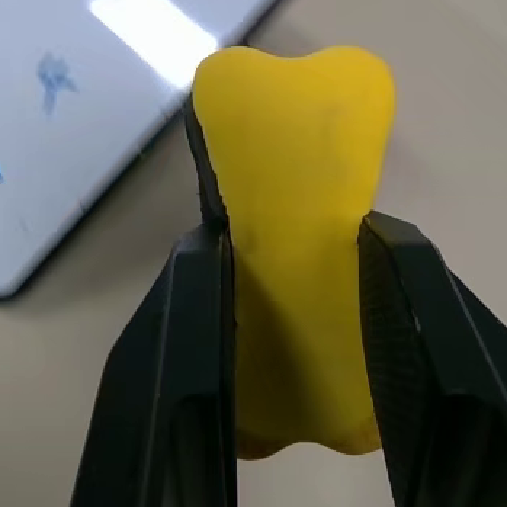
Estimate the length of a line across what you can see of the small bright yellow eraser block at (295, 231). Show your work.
Physical size ≈ 6.6 cm
Opposite edges: (293, 59), (298, 441)
Size in pixels = √((298 − 293)² + (441 − 59)²) = 382 px
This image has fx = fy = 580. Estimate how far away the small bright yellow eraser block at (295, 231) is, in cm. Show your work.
Distance = focal length × physical size / size in pixels = 580 × 6.6 / 382 = 10.0 cm
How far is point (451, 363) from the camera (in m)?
0.064
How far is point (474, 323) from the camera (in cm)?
6.8
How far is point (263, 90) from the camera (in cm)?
10.0
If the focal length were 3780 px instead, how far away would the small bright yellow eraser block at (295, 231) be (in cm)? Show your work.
Distance = focal length × physical size / size in pixels = 3780 × 6.6 / 382 = 65.3 cm
